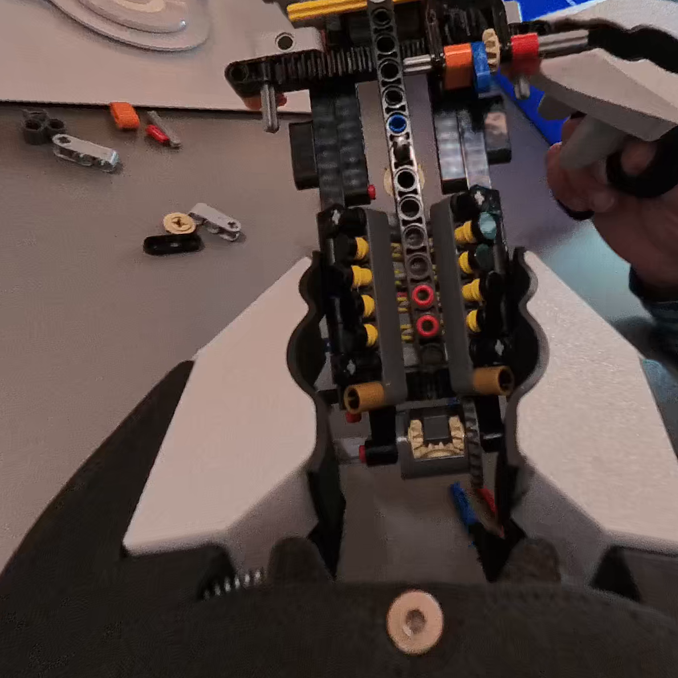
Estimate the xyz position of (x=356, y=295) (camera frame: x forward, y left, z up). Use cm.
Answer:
(12.3, -0.5, 1.2)

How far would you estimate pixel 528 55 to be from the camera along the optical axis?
12.3 cm

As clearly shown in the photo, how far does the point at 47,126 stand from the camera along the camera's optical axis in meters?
0.216

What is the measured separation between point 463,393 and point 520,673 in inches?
3.01

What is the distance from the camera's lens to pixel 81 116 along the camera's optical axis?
9.30 inches

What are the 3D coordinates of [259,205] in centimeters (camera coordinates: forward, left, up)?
(25.0, 4.0, 7.2)

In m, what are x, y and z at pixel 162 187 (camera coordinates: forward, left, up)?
(0.234, 0.082, 0.074)

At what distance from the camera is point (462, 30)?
0.412 ft

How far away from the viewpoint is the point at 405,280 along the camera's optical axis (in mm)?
124

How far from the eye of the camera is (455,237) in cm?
11.9

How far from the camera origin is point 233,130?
0.271 m

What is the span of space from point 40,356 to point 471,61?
0.174m

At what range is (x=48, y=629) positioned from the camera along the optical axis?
62mm

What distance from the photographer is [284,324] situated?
0.342 ft
